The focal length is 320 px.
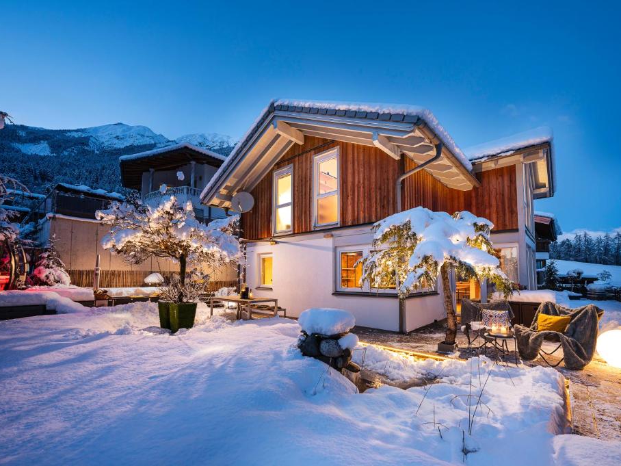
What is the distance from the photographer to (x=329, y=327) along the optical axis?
13.0ft

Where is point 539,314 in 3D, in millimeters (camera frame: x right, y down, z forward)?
(4087, 1448, 5552)

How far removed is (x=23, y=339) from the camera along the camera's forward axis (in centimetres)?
570

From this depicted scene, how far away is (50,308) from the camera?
28.4ft

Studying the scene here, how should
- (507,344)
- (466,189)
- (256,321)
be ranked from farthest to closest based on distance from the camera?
(466,189)
(256,321)
(507,344)

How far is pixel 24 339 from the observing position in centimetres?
565

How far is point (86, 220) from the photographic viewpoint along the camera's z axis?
15.2 meters

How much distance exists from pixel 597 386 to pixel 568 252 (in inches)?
2389

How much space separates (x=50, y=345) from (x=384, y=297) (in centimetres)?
621

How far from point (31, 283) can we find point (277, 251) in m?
9.88

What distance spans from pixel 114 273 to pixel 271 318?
10.6 m

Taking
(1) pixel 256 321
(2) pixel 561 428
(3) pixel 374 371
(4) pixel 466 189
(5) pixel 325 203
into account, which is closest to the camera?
(2) pixel 561 428

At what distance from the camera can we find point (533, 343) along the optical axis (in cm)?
490

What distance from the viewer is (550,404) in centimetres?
289

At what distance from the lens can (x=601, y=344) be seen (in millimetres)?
5359

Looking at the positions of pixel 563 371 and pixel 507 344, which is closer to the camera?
pixel 563 371

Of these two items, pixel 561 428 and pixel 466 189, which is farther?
pixel 466 189

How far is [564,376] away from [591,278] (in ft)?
54.9

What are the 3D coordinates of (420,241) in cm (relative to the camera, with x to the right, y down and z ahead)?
(186, 13, 533)

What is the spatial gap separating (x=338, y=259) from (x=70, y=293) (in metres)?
8.96

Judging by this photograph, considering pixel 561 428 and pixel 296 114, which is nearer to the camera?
pixel 561 428

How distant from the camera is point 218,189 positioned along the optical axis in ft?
36.4

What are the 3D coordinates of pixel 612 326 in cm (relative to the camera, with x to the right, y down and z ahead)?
(662, 203, 675)
